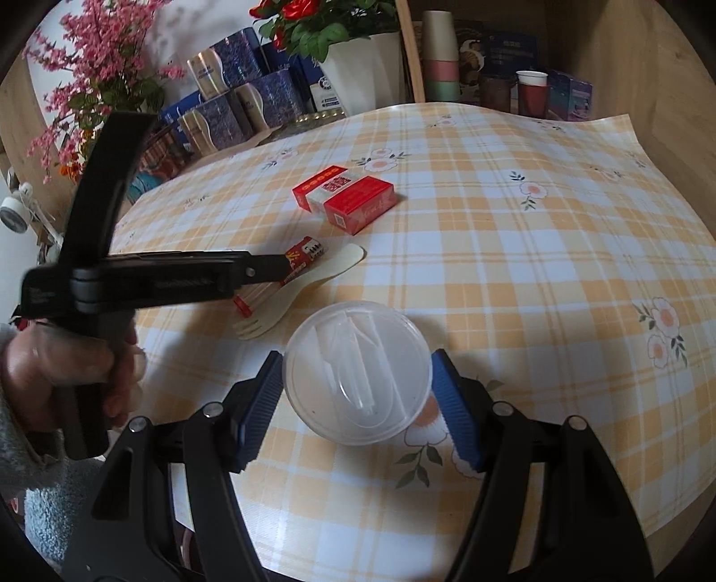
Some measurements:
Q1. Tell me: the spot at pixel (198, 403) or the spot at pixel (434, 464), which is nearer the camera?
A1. the spot at pixel (434, 464)

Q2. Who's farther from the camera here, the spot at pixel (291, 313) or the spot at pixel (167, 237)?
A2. the spot at pixel (167, 237)

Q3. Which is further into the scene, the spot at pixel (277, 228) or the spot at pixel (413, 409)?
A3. the spot at pixel (277, 228)

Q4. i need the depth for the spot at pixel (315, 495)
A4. 11.1 centimeters

